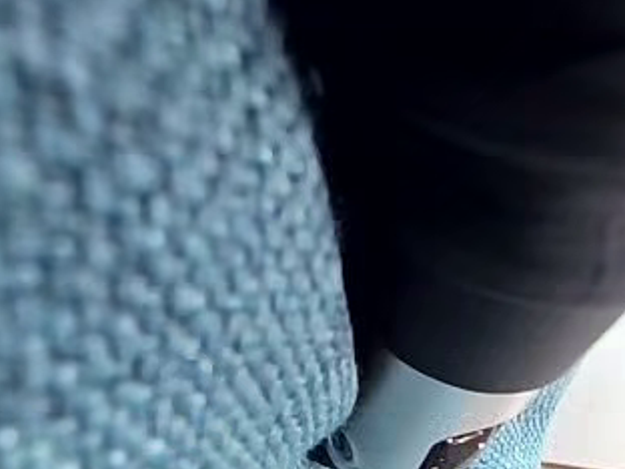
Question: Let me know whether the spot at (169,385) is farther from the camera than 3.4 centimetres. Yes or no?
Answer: yes

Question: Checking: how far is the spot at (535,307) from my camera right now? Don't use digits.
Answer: eight centimetres

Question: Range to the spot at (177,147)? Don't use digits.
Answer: seven centimetres

